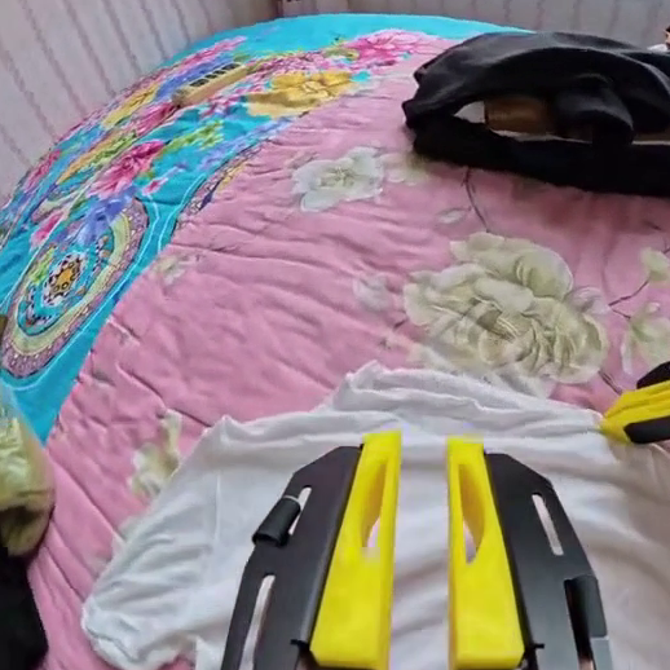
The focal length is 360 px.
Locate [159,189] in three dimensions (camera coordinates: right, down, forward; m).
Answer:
(-0.292, -0.248, 0.569)

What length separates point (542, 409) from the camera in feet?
0.839

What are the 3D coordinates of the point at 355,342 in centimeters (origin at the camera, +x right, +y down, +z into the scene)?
(1.7, 0.6, 32.4)

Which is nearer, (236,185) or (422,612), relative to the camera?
(422,612)

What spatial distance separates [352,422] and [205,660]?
232 millimetres

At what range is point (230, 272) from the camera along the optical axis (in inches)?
15.89

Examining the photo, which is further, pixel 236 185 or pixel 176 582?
pixel 236 185

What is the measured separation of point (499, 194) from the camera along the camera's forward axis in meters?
0.383

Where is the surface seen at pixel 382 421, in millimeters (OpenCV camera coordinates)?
(36, 67, 281)

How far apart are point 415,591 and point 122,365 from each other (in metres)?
0.371

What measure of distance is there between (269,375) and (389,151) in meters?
0.327

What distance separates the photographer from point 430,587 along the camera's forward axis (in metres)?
0.205

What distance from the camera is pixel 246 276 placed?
1.287 ft

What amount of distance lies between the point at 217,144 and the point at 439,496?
643 mm

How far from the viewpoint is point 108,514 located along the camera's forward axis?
296mm

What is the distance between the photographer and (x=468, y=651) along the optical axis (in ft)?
0.147

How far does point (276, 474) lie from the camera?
0.277 meters

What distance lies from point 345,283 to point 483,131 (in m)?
0.259

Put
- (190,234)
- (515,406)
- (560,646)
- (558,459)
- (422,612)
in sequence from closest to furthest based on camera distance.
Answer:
1. (560,646)
2. (422,612)
3. (558,459)
4. (515,406)
5. (190,234)

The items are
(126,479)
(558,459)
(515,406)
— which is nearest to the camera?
(558,459)

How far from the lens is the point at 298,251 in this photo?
39.0 centimetres

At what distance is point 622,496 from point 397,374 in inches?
8.27

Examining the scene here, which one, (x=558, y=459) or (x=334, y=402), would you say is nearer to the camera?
(x=558, y=459)
